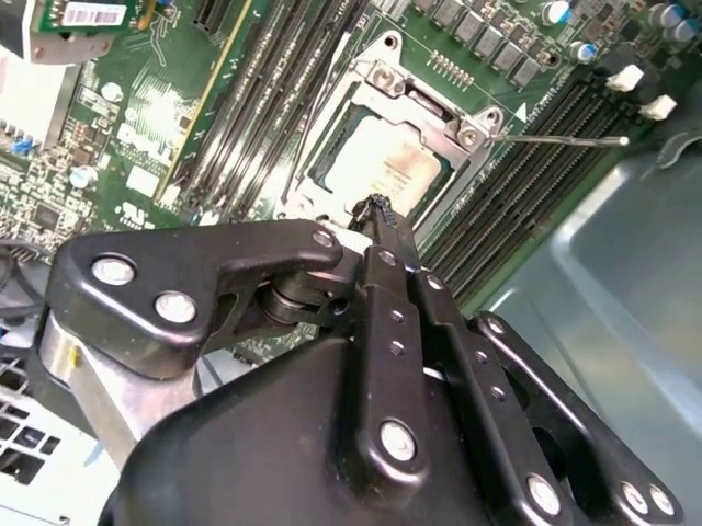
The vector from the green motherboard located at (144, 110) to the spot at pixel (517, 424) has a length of 7.8 in.
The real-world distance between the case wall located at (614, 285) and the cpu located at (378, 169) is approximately 4.4 in.
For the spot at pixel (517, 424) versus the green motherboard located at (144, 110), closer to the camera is the spot at pixel (517, 424).
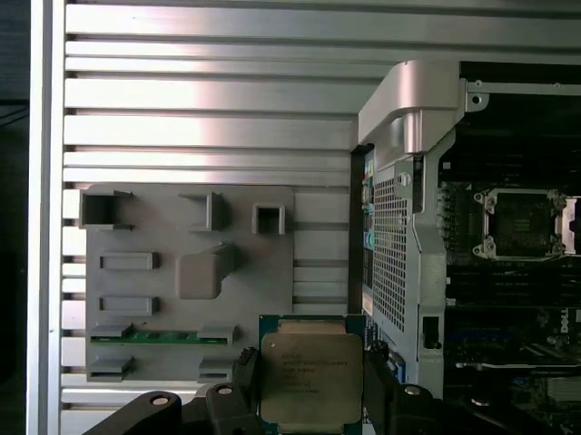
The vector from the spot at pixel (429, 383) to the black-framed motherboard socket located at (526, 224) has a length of 9.5 in.
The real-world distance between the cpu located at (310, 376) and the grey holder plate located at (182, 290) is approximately 4.8 in.
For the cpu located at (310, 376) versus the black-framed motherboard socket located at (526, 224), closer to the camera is the cpu.
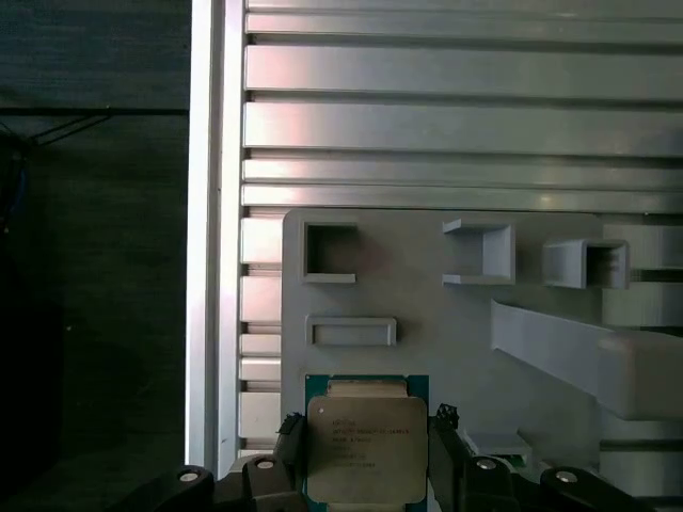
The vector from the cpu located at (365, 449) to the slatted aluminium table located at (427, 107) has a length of 9.0 in.
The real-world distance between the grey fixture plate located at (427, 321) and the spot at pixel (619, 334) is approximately 5.4 in.
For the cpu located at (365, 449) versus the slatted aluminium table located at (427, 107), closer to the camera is the cpu.
